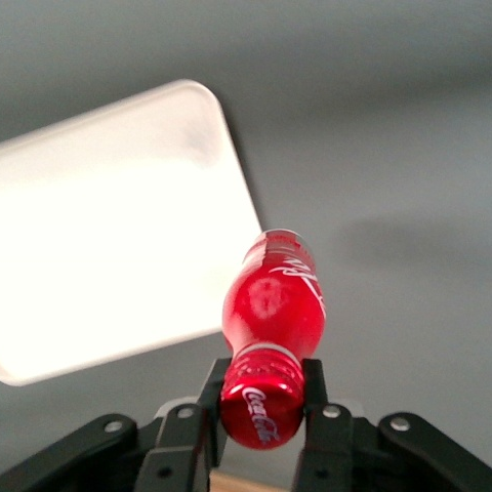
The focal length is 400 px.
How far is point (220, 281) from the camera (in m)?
0.45
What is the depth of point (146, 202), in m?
0.43
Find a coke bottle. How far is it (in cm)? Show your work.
Position in the image: (275, 315)
Opposite edges: (226, 338), (319, 340)
Size in pixels = √((319 - 226)² + (340 - 338)²) = 93 px
Real size ≈ 3.9 cm
Distance from the camera = focal length · real size / size in pixels = 400 · 3.9 / 93 = 16.8 cm
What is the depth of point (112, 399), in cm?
48.5
